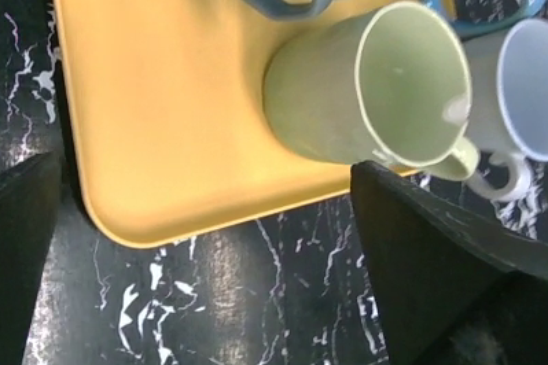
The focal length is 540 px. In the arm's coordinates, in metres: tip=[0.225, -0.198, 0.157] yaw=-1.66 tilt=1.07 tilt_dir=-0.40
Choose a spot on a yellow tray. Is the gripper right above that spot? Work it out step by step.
Yellow tray: at (180, 157)
Going straight down, the gripper lands at: (76, 170)
Gap right in the picture ≈ 0.061 m
Gap up in the picture ≈ 0.009 m
Picture right, in the arm's axes = (cos(yaw), sin(yaw)) = (cos(-1.66), sin(-1.66)) = (-0.089, -0.996)
Picture up, in the arm's axes = (-sin(yaw), cos(yaw)) = (0.996, -0.089)
Move = gap right · picture right + gap up · picture up = 0.061 · (-0.089, -0.996) + 0.009 · (0.996, -0.089) = (0.004, -0.062) m
Goal = tip + move = (0.225, -0.198) + (0.004, -0.062) = (0.229, -0.260) m
Length of the move = √(0.004² + (-0.062)²) = 0.062 m
Lined up (within 0.02 m)? 0.062 ≥ 0.02, so no
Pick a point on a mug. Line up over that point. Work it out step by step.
Mug: at (372, 85)
Going straight down, the gripper lands at: (76, 170)
Gap right in the picture ≈ 0.181 m
Gap up in the picture ≈ 0.056 m
Picture right, in the arm's axes = (cos(yaw), sin(yaw)) = (cos(-1.66), sin(-1.66)) = (-0.089, -0.996)
Picture up, in the arm's axes = (-sin(yaw), cos(yaw)) = (0.996, -0.089)
Move = gap right · picture right + gap up · picture up = 0.181 · (-0.089, -0.996) + 0.056 · (0.996, -0.089) = (0.040, -0.185) m
Goal = tip + move = (0.225, -0.198) + (0.040, -0.185) = (0.265, -0.383) m
Length of the move = √(0.040² + (-0.185)²) = 0.189 m
Lined up before moving (within 0.02 m)? 0.189 ≥ 0.02, so no
